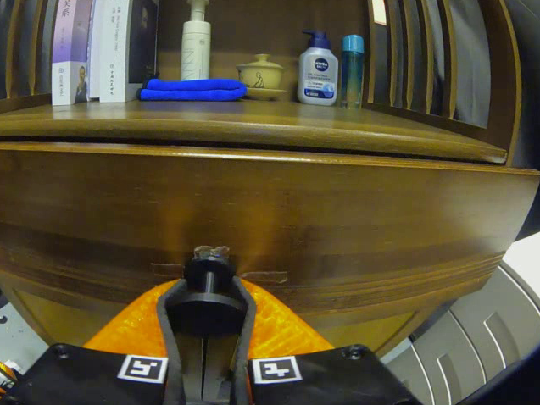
Can you tell how far pixel (284,285) is from the camera (cm)? A rough figure will do. Say it as you would aloud.
Answer:
Seventeen centimetres
how far away is pixel (434,86) from the camera in this shot
Give it in cm. A rough figure will do. Say it as you would aloud.
Answer:
Twenty-nine centimetres
What is the range offset of pixel (229,54) behind pixel (88,205) (cm)? A rough figure will do. Say it as you would aloud.
Answer:
Twenty-nine centimetres
Let me know the depth of pixel (219,243). Give it in cm. A rough figure will do. Say it as you would aloud.
Answer:
Fifteen centimetres
Estimate the camera's range to pixel (247,186). Give it in cm. A rough figure will do. Say it as you would aloud.
Answer:
Fourteen centimetres
What is the distance between the camera and pixel (144,158) (cm)? A rough figure will do. Say it as you would aloud.
Answer:
Twelve centimetres
